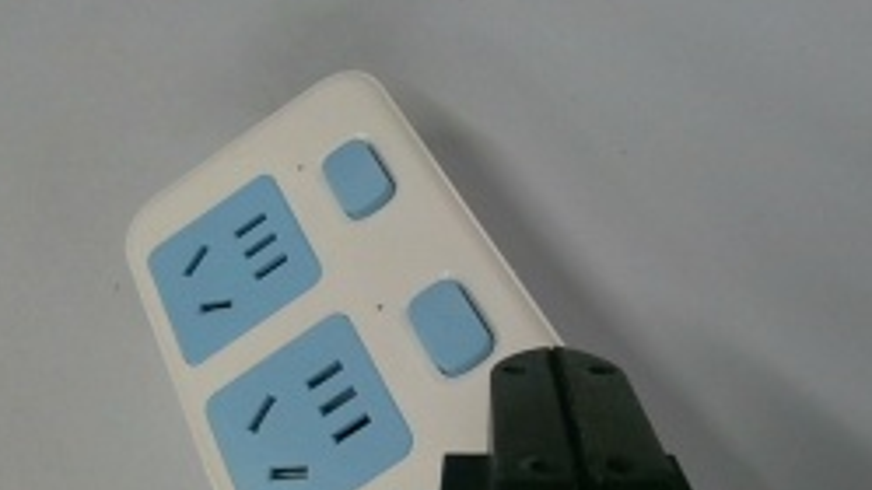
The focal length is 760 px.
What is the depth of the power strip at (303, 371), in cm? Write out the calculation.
True size ≈ 6.9 cm
Endpoints: (196, 447), (488, 241)
Size in the image = √((488 − 196)² + (447 − 241)²) = 357 px
Distance from the camera = focal length × true size ÷ size in the image = 760 × 6.9 ÷ 357 = 14.7 cm
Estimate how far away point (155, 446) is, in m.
0.18
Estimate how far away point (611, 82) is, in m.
0.18
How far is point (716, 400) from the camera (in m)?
0.15
